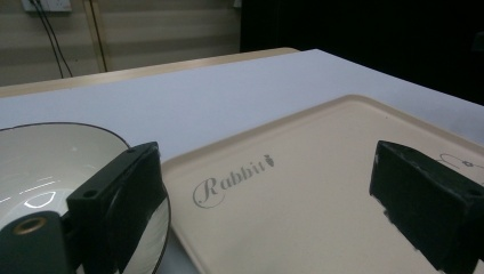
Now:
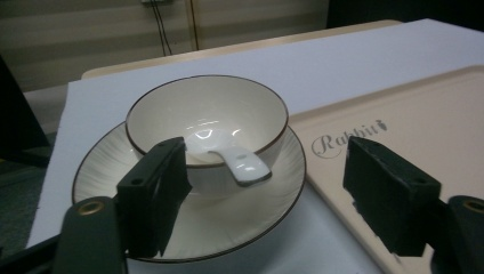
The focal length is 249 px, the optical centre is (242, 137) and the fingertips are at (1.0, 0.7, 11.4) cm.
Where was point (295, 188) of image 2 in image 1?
[153, 260]
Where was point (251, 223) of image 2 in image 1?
out of view
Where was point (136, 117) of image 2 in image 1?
out of view
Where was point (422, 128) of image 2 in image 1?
[306, 160]
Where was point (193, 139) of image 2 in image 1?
[18, 213]
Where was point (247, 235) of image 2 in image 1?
out of view
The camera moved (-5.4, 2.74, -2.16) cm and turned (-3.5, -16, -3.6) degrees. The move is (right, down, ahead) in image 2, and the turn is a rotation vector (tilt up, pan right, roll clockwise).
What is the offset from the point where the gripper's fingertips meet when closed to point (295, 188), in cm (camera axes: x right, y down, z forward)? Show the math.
In image 1: (153, 260)
Lens distortion: small
Without the rotation = (153, 260) rotated by (3.5, 16, 3.6) degrees = (221, 232)
Disparity in x = 221 - 295 = -74 px
Pixels from centre = 221 - 242 = -21 px
Depth = (focal length * move right - pixels from centre * move ahead) / disparity = (249 * (-5.4) - (-21) * (-2.16)) / (-74) = (-1344.6 - 45.36) / (-74) = -1389.96 / (-74) = 18.8 cm
Right of the camera = (x - centre x) * depth / focal length = (295 - 242) * 18.8 / 249 = 4.0 cm
Down from the camera = (y - centre y) * depth / focal length = (188 - 137) * 18.8 / 249 = 3.9 cm
Offset = (right, down, depth) - fingertips = (4.0, 3.9, 18.8) - (1.0, 0.7, 11.4) = (3.0, 3.2, 7.4) cm
Between the fingers? no
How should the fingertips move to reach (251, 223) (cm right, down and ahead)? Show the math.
In image 1: out of view, so can't triangulate
Estimated depth ~ 17.5 cm
Right of the camera = (x - centre x) * depth / focal length = (251 - 242) * 17.5 / 249 = 0.6 cm
Down from the camera = (y - centre y) * depth / focal length = (223 - 137) * 17.5 / 249 = 6.0 cm
Offset = (right, down, depth) - fingertips = (0.6, 6.0, 17.5) - (1.0, 0.7, 11.4) = (-0.4, 5.3, 6.1) cm
Between the fingers? no
